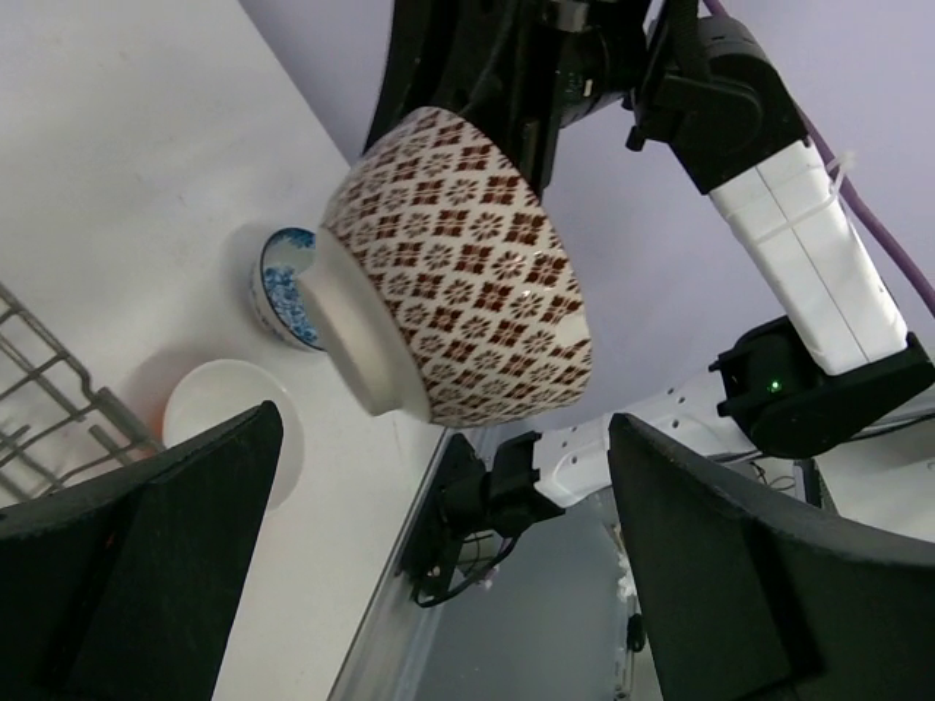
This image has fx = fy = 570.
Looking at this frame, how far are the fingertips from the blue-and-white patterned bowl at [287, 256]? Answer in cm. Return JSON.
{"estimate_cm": 44.7}

